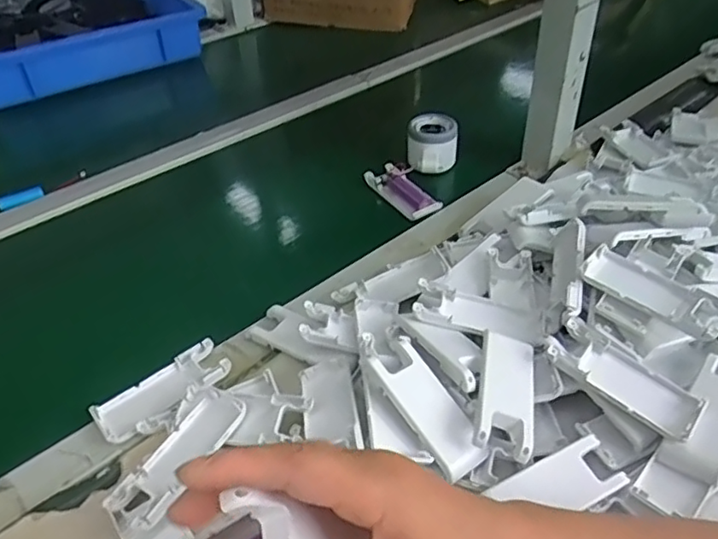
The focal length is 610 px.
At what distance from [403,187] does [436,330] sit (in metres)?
0.254

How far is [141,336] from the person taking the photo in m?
1.083

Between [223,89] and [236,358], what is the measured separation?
0.834 meters

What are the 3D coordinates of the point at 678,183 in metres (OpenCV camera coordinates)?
(0.328, -0.089, 0.619)

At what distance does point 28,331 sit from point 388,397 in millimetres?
859

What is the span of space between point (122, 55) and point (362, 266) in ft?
2.049

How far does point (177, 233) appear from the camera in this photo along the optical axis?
1.045 m

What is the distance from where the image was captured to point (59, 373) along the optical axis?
1.064 m

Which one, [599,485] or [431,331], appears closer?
[599,485]

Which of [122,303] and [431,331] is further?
[122,303]

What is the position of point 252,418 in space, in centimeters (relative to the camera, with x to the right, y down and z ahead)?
(-7.6, 10.7, 43.5)

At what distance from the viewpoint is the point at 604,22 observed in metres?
1.373

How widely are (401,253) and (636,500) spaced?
12.02 inches

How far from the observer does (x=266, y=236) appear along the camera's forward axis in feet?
3.469

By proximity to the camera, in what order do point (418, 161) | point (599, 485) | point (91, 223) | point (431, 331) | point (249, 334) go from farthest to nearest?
point (91, 223), point (418, 161), point (249, 334), point (431, 331), point (599, 485)

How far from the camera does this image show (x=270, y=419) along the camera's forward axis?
17.01 inches

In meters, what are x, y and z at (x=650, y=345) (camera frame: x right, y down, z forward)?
(0.214, 0.056, 0.445)

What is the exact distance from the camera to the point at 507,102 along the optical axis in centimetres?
114.7

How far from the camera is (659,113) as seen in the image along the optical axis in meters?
0.802

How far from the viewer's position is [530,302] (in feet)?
1.674

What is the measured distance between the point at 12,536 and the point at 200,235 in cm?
68.0

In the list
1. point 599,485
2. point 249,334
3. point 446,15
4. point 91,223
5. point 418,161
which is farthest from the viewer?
point 446,15

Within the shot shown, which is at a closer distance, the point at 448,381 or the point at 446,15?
the point at 448,381
